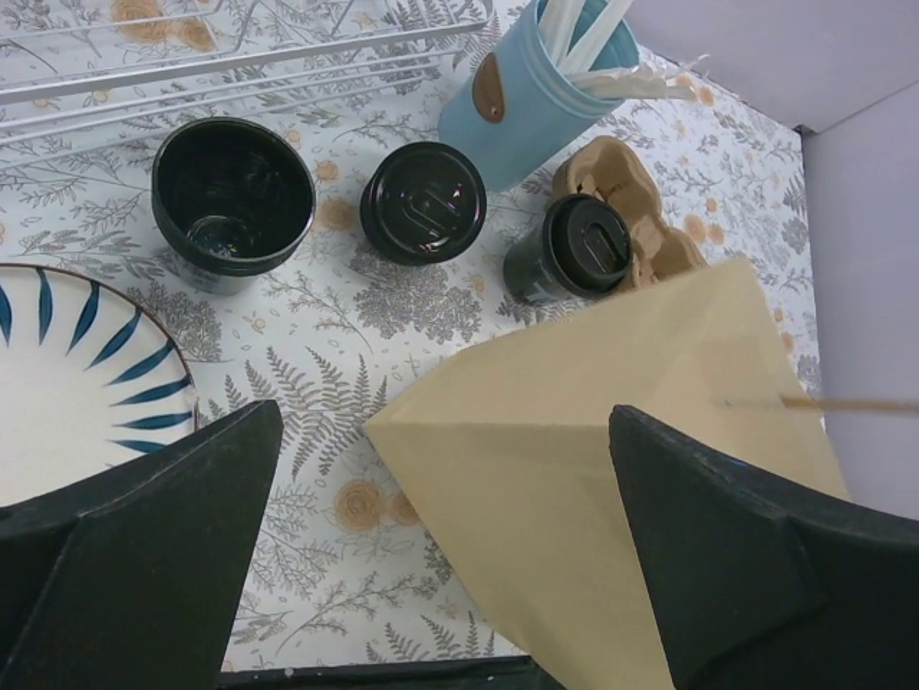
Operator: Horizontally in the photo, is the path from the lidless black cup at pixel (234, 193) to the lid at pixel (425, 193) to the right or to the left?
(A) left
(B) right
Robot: B
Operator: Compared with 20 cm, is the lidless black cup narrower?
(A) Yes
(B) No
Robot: A
